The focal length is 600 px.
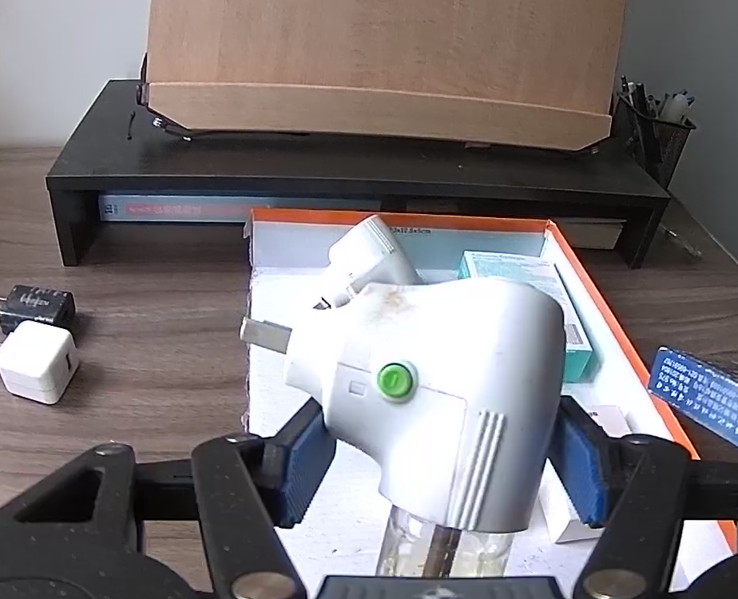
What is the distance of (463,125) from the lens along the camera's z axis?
1.459 ft

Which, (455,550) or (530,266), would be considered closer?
(455,550)

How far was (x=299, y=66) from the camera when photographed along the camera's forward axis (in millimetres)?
419

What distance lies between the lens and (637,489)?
0.080 meters

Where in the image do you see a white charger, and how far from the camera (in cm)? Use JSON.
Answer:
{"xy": [38, 374], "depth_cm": 29.8}

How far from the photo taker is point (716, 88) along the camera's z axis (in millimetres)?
620

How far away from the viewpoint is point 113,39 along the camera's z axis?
50.3 cm

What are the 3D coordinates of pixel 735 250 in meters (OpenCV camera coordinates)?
(0.573, -0.074, 0.806)

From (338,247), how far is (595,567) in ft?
1.092

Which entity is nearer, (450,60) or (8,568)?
(8,568)

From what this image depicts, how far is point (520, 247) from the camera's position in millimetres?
445

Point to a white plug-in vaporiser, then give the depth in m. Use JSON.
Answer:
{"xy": [438, 368], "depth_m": 0.119}

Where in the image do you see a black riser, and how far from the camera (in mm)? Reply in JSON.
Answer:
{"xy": [358, 187], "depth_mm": 406}

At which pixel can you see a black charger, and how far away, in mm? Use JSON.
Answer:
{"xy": [34, 304], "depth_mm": 343}

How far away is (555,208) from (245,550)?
437mm

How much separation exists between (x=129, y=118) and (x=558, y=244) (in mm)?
352

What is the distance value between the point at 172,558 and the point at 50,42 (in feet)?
1.621

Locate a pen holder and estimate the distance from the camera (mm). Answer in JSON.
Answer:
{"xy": [661, 127], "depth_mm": 557}

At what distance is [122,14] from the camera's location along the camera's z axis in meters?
0.489

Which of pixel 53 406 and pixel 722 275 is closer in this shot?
pixel 53 406

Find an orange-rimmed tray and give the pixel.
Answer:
(597,287)

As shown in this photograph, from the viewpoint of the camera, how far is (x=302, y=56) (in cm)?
41.6

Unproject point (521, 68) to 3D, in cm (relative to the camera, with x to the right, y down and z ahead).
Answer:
(12.1, -18.8, 44.5)
